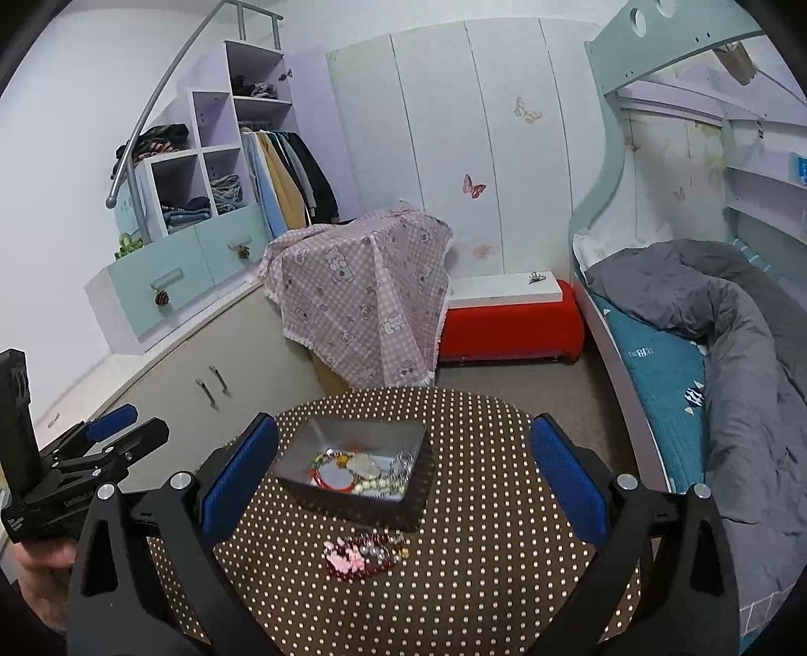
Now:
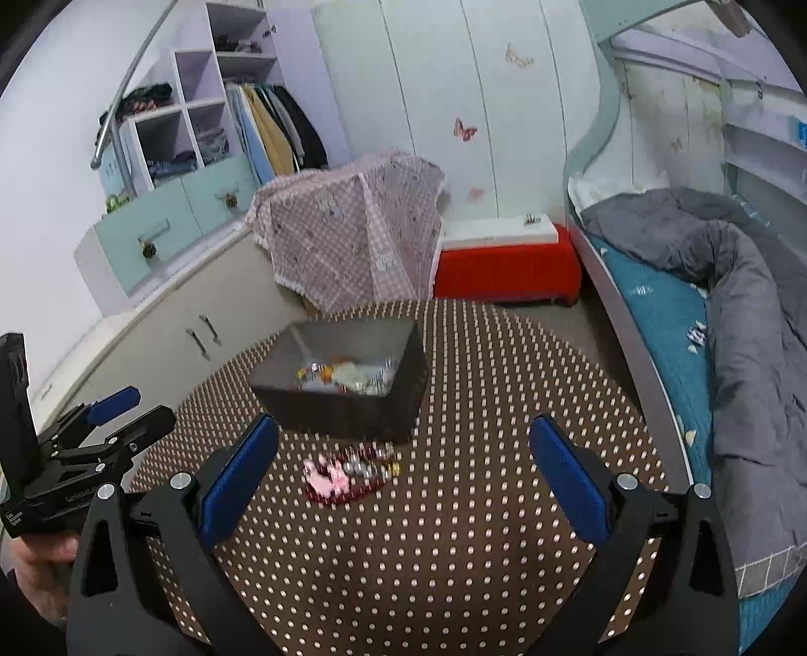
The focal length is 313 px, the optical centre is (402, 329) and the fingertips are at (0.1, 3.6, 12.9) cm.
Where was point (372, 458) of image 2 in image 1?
[385, 543]
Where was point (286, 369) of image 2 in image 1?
[305, 455]
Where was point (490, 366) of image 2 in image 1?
[490, 453]
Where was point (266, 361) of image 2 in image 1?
[287, 451]
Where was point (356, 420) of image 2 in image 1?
[370, 507]
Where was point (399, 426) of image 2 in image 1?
[408, 513]
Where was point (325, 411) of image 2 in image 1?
[343, 501]
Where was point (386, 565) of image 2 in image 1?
[396, 628]
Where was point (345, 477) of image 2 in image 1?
[361, 557]
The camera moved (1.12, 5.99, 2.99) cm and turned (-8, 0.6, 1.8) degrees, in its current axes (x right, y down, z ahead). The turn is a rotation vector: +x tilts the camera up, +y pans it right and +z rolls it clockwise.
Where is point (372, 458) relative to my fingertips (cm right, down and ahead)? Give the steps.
Match in image 1: (385, 543)
Lens distortion: too large to triangulate
Depth by eye ≈ 24.5 cm
Right of the camera ≈ -2.4 cm
Down from the camera ≈ 10.8 cm
From the fingertips = (right, down, depth) − fingertips = (-2.4, 10.8, 24.5) − (0.1, 3.6, 12.9) = (-2.5, 7.2, 11.6) cm
Between the fingers? no
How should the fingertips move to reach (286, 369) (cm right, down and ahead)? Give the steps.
Match in image 1: (305, 455)
Lens distortion: too large to triangulate
Depth by eye ≈ 31.4 cm
Right of the camera ≈ -12.2 cm
Down from the camera ≈ 4.2 cm
From the fingertips = (right, down, depth) − fingertips = (-12.2, 4.2, 31.4) − (0.1, 3.6, 12.9) = (-12.3, 0.6, 18.5) cm
Between the fingers? no
